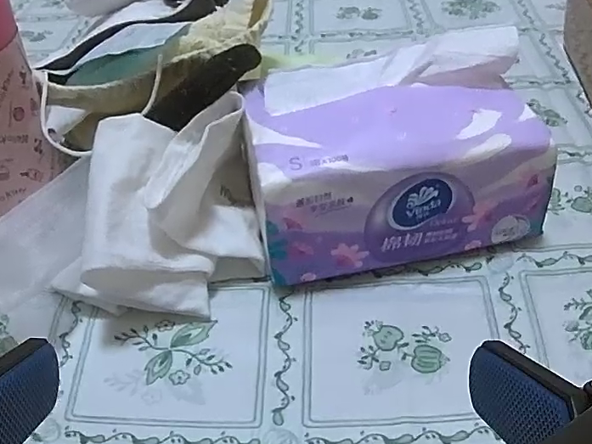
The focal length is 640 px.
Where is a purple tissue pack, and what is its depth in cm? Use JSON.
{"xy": [394, 175], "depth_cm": 25.7}
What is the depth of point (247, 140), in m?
0.283
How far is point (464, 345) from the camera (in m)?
0.254
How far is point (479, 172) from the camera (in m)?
0.262
